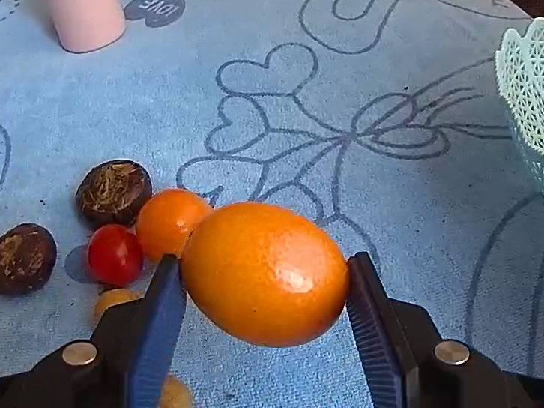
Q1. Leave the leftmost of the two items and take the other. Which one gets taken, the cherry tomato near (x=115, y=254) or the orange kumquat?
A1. The orange kumquat

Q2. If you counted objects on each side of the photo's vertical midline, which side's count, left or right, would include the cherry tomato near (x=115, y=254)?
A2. Left

